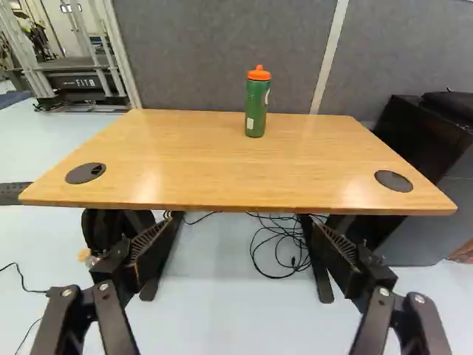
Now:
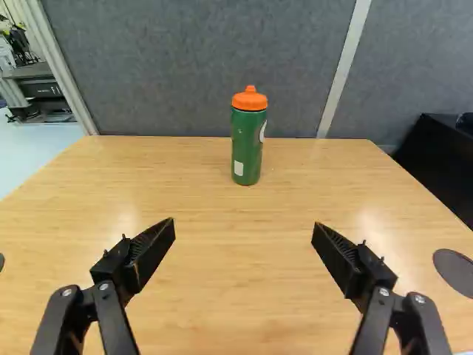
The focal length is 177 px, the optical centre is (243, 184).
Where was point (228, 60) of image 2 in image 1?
[242, 51]
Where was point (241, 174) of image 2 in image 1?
[251, 128]
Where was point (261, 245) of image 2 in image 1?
[264, 164]
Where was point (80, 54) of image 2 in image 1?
[136, 45]
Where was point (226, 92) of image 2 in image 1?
[240, 77]
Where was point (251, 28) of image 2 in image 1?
[260, 28]
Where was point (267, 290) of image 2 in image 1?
[267, 180]
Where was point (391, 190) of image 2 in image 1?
[357, 143]
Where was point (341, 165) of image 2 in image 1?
[324, 129]
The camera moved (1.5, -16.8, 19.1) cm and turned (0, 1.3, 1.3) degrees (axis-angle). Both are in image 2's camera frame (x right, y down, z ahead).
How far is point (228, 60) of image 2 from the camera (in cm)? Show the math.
Same point in image 1: (242, 51)
Lens distortion: small
With the camera's turn undone = (242, 51) rotated by (0, -1.3, -1.3) degrees = (235, 51)
Disparity in y = 51 − 60 = -9 px, too small to triangulate
Estimated depth ≈ 51.2 cm
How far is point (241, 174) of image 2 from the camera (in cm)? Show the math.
Same point in image 1: (251, 128)
Lens distortion: small
With the camera's turn undone = (251, 128) rotated by (0, -1.3, -1.3) degrees = (246, 128)
Disparity in y = 128 − 174 = -46 px
Pixels from centre = 128 − 184 = -56 px
Depth = (focal length × move down − pixels from centre × move ahead) / disparity = (177 × (-16.8) − (-56) × 19.1) / (-46) = (-2973.6 − (-1069.6)) / (-46) = -1904 / (-46) = 41.4 cm
